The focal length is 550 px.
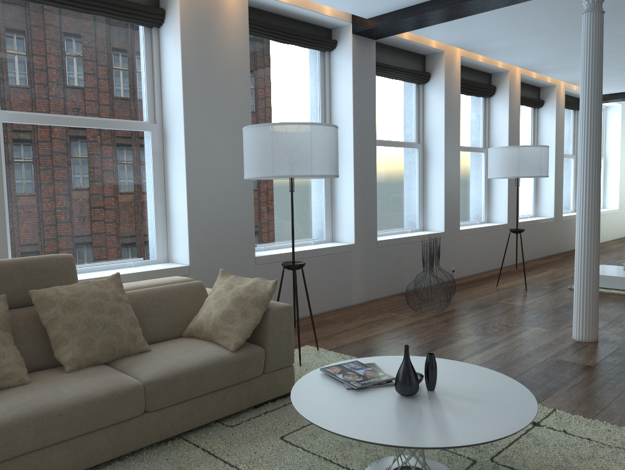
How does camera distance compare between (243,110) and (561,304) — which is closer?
(243,110)

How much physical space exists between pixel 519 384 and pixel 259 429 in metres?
1.34

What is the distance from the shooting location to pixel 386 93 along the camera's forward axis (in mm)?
6887

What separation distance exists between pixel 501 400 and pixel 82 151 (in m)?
3.43

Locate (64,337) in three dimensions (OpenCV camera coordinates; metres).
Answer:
(-1.26, 0.52, 2.80)

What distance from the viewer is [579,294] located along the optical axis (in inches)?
177

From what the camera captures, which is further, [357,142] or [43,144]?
[357,142]

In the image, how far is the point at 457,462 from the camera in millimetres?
2536

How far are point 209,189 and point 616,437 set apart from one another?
3.33m

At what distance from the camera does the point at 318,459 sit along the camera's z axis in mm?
2582

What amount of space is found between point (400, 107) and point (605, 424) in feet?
16.3

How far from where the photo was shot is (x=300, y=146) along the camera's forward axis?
3.72 meters

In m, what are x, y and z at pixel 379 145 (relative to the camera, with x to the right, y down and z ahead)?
(0.81, -1.10, 6.76)

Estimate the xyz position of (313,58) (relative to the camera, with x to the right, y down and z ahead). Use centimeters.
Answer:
(1, -190, 595)

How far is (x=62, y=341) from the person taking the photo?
110 inches

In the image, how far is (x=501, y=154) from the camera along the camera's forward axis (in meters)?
6.52

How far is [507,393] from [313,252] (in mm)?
3361

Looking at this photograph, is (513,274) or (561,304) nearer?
(561,304)

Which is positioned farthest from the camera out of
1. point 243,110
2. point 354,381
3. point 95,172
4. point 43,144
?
point 243,110

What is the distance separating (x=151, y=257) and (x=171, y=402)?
6.86ft

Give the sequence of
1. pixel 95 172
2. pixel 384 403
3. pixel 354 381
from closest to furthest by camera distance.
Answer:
pixel 384 403, pixel 354 381, pixel 95 172

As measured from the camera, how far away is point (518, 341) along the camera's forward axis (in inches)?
179

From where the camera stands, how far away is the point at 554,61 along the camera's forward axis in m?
7.83
